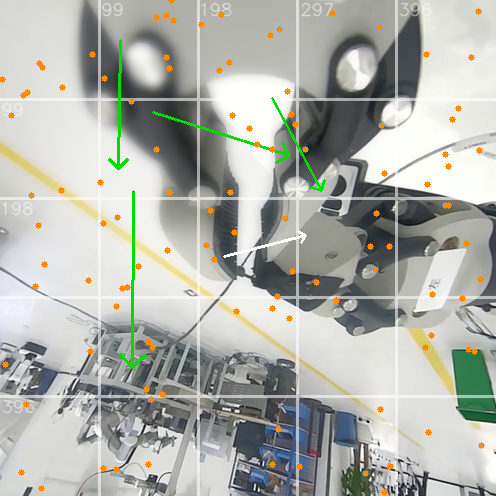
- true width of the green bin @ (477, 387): 26 centimeters.
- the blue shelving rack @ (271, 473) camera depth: 430 centimeters.
